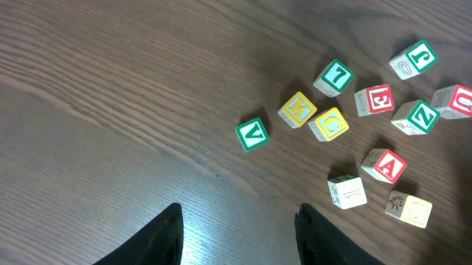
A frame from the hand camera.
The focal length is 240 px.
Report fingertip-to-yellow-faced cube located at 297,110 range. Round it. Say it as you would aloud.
Twenty centimetres.

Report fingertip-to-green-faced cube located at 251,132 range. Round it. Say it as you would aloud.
Eighteen centimetres.

